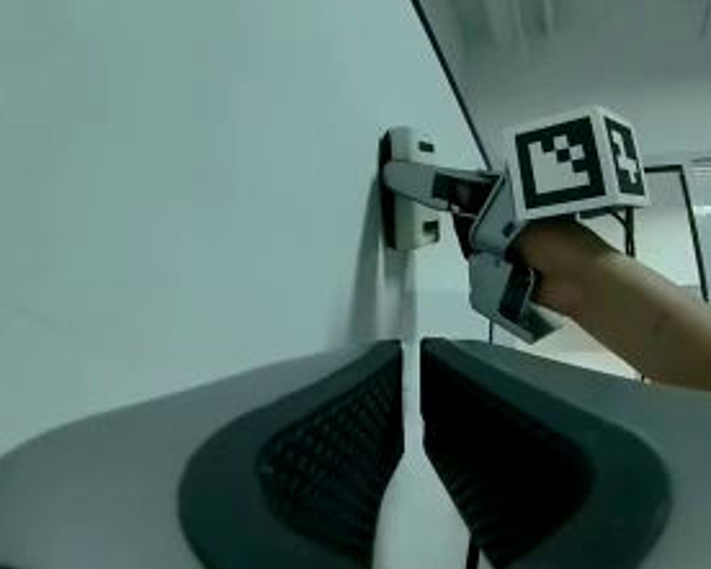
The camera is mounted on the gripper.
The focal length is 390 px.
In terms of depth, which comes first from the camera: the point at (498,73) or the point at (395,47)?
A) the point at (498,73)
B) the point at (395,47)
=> B
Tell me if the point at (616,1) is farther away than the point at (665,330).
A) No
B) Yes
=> B
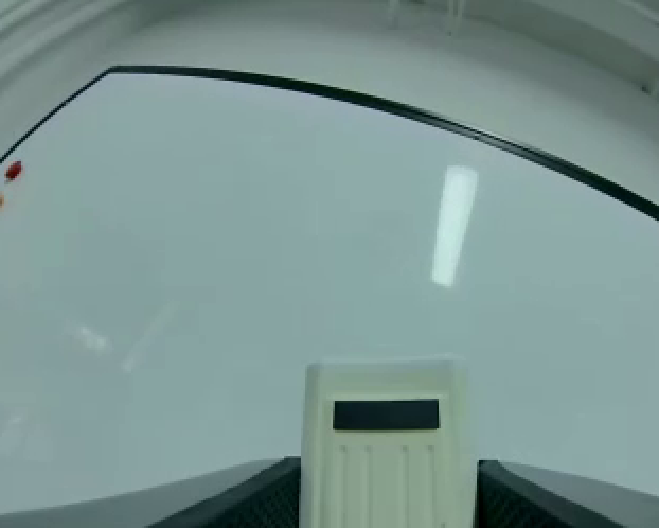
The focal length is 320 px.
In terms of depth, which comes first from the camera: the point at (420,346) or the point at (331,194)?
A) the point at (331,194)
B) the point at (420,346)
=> B
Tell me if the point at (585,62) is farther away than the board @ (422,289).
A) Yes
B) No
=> A
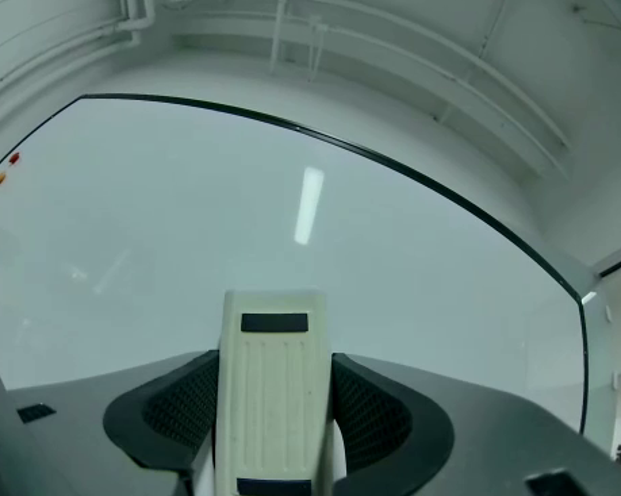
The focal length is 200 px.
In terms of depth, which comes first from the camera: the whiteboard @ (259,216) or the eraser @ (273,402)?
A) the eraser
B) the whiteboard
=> A
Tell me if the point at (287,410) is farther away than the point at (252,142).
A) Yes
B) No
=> B
